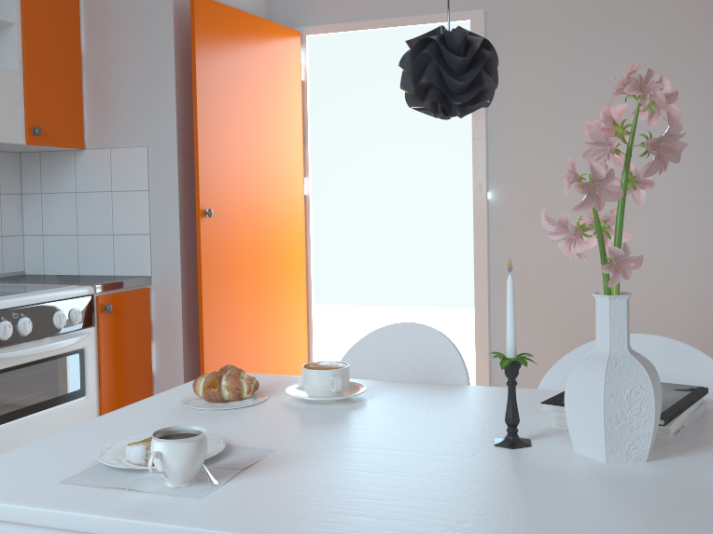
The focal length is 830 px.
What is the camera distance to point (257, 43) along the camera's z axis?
12.4ft

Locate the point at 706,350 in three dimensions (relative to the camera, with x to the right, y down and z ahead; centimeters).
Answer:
(155, 37, 363)

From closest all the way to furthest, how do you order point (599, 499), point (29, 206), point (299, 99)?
point (599, 499) < point (29, 206) < point (299, 99)

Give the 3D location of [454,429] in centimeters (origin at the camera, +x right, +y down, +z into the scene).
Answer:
(16, 27, 139)

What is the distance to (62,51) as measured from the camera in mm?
3456

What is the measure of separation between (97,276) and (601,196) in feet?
9.30

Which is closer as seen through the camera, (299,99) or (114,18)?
(114,18)

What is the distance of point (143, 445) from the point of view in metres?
1.23

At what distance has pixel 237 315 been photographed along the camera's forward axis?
368 cm

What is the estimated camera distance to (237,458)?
1263mm

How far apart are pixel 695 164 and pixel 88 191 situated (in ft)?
8.72

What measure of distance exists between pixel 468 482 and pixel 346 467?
18 centimetres

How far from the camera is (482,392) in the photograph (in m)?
1.65

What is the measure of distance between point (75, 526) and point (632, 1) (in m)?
3.37

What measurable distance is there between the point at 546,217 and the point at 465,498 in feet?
1.34

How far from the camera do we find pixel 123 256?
11.7 ft

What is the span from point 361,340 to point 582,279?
2.04 metres

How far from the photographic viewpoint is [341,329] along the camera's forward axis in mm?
14924

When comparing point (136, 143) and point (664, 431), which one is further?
point (136, 143)

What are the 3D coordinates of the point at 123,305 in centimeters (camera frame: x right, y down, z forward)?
(-94, 15, 336)

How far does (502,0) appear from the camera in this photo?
3.82 metres

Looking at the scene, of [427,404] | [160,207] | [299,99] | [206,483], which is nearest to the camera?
[206,483]

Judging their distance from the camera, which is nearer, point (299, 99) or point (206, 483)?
point (206, 483)
